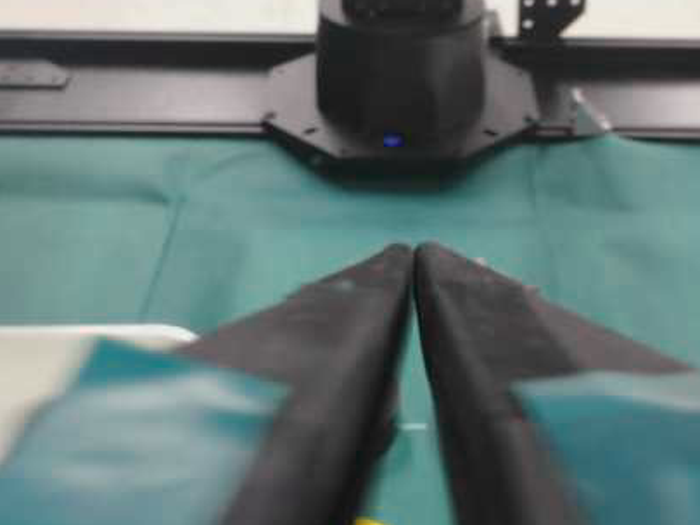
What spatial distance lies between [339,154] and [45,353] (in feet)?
0.93

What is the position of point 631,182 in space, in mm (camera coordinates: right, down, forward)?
(195, -55, 753)

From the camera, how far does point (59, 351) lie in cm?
53.6

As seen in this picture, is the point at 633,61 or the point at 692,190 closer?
the point at 692,190

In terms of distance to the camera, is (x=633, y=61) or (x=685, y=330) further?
(x=633, y=61)

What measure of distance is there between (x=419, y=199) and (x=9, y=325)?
27.4 cm

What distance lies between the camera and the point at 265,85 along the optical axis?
0.90m

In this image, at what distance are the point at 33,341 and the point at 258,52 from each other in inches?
18.43

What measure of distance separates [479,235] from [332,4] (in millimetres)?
210

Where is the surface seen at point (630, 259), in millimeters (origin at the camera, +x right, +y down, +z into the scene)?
(174, -2, 679)

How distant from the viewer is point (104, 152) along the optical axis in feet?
2.61

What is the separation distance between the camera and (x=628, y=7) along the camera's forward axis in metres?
3.04

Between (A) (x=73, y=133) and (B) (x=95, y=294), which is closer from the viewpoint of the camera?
(B) (x=95, y=294)

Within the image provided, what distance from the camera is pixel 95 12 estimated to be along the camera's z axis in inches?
119.68

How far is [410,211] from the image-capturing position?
2.391ft

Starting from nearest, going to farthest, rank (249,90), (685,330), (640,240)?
(685,330), (640,240), (249,90)

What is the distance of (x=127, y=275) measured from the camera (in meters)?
0.67

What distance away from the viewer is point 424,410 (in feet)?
1.85

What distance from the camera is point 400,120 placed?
77.2 centimetres

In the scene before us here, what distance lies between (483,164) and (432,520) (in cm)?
33.5

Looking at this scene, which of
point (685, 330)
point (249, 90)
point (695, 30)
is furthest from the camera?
point (695, 30)

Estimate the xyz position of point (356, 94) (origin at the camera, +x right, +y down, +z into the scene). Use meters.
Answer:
(0.005, -0.119, 0.774)

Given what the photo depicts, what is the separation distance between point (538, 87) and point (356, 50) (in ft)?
0.66
